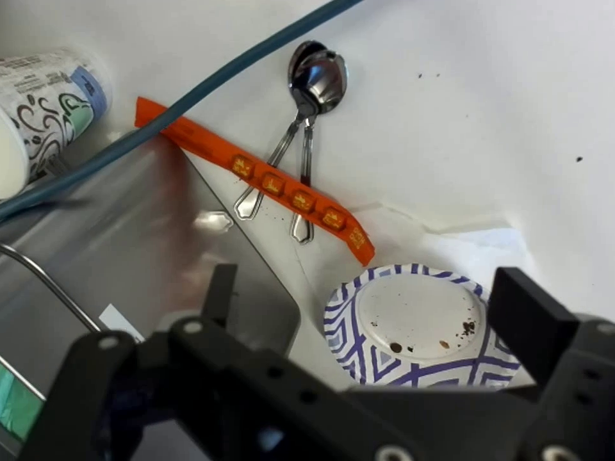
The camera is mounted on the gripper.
Operator: How far does the camera sit from the point at (134,157)?
Options: 8.7 cm | 67.3 cm | 17.2 cm | 34.0 cm
Robot: 34.0 cm
Operator: Which has more distance from the camera: the point at (60,267) or the point at (48,72)?
Options: the point at (60,267) | the point at (48,72)
Robot: the point at (48,72)
Operator: Tell me the distance between the camera and the orange packet near (270,182).
Options: 68.9 cm | 36.3 cm
Robot: 36.3 cm
Operator: I'm wondering how far the orange packet near (270,182) is from the point at (471,196).
Options: 5.6 cm | 9.1 cm | 14.6 cm
Robot: 14.6 cm
Operator: Between the point at (471,196) and the point at (0,183), what's closest to the camera?
Options: the point at (0,183) | the point at (471,196)
Robot: the point at (0,183)
Operator: What distance is the point at (152,113) from the camera at?
Options: 25.4 cm | 36.5 cm | 17.6 cm
Robot: 36.5 cm
